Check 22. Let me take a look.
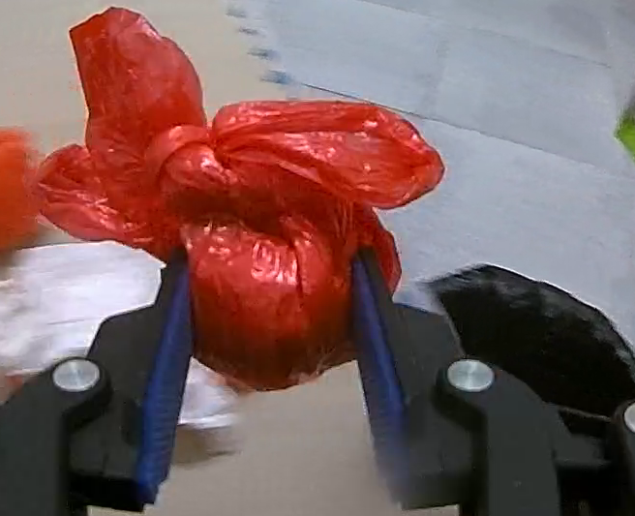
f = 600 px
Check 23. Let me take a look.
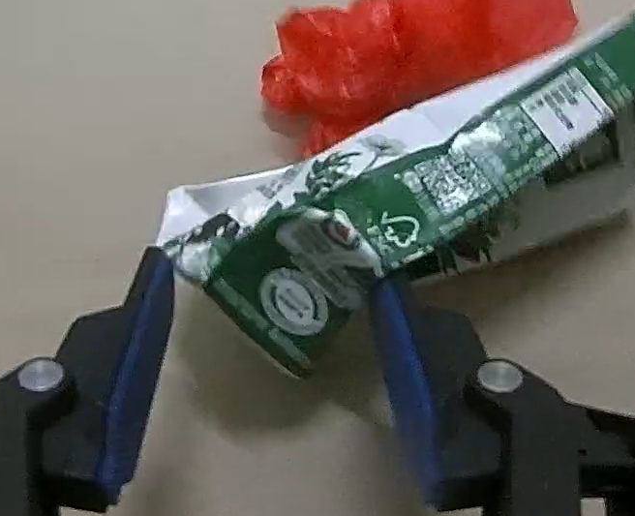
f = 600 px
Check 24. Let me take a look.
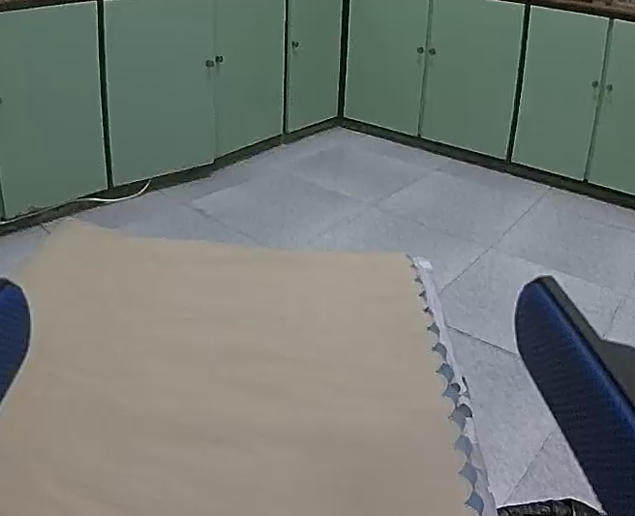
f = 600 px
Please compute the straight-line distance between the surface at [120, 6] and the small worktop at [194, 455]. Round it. 1.74 metres
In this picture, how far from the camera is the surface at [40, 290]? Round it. 0.74 metres
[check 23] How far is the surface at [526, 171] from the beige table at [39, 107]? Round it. 0.20 metres
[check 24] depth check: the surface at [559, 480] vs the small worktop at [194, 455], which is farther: The surface at [559, 480]
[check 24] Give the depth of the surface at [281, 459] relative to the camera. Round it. 0.54 metres
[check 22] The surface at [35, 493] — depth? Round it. 0.06 metres
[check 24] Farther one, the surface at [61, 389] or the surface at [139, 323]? The surface at [139, 323]
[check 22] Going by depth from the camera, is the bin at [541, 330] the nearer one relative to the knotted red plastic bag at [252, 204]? No
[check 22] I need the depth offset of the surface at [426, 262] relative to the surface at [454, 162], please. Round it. -0.18 metres
